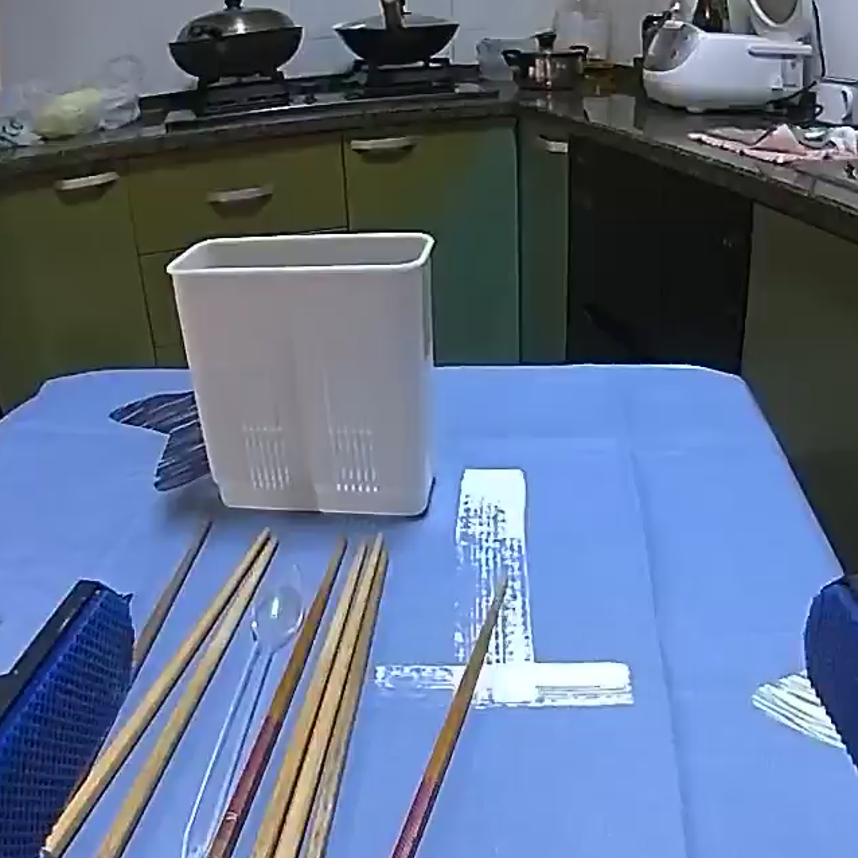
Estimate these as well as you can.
In the photo, compared with the white two-compartment utensil holder @ <312, 336>, is the chopstick @ <461, 701> down or up? -> down
Is the white two-compartment utensil holder @ <312, 336> less wide than 8 centimeters? -> No
In image coordinates, is the white two-compartment utensil holder @ <312, 336> located right or left of the chopstick @ <461, 701>? -> left
